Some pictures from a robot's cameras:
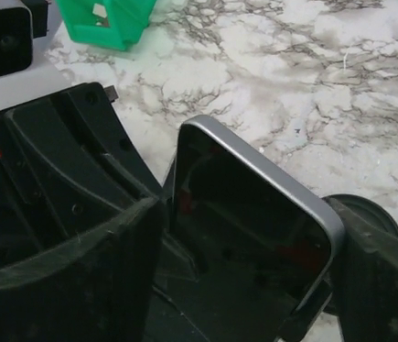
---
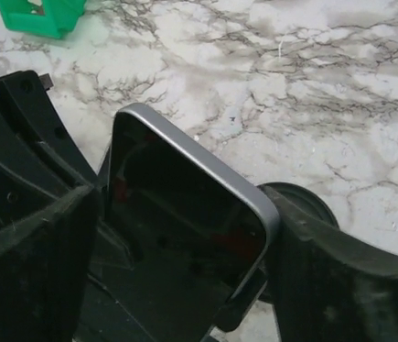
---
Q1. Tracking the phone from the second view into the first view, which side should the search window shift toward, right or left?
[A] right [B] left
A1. [A]

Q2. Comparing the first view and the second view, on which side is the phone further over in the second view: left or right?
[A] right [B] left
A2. [B]

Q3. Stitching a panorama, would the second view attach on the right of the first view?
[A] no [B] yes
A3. [B]

